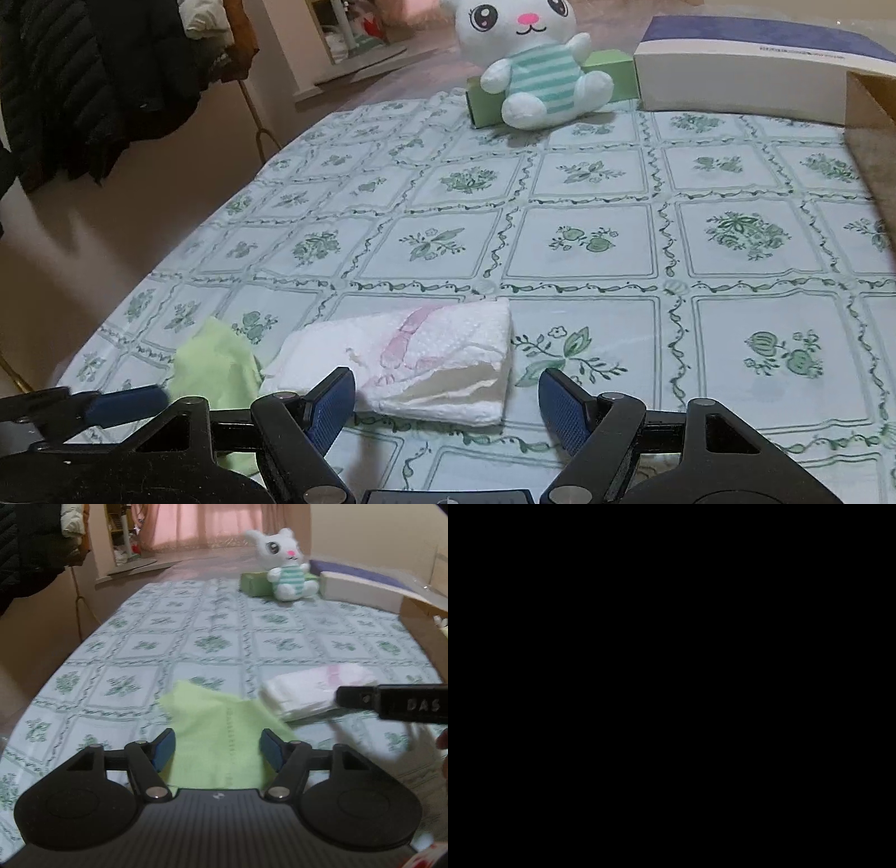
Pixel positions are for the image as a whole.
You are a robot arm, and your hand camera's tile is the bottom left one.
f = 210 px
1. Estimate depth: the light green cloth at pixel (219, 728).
173 mm or so.
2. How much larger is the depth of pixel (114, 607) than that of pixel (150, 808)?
Pixel (114, 607) sits 1284 mm further back.
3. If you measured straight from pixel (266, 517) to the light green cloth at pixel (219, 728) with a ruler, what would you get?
Roughly 1984 mm in a straight line.
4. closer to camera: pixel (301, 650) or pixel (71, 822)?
Pixel (71, 822) is closer.
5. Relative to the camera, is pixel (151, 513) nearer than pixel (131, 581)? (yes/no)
no
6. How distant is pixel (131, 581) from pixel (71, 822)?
Roughly 1486 mm.
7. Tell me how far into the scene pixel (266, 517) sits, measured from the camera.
Depth: 1398 mm.
